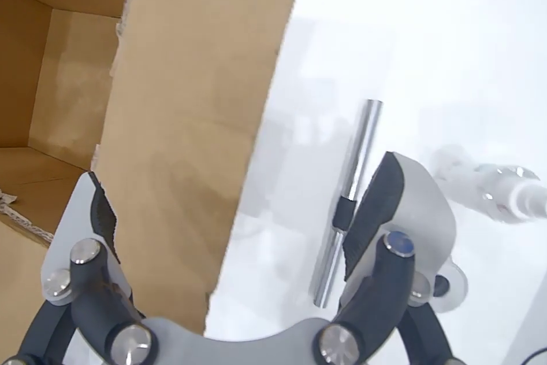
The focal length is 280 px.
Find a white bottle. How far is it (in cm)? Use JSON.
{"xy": [509, 194], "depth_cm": 16.0}
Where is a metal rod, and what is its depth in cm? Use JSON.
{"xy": [356, 166], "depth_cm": 29.3}
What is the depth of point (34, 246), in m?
0.212
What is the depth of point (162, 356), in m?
0.058
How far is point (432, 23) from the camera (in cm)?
26.8
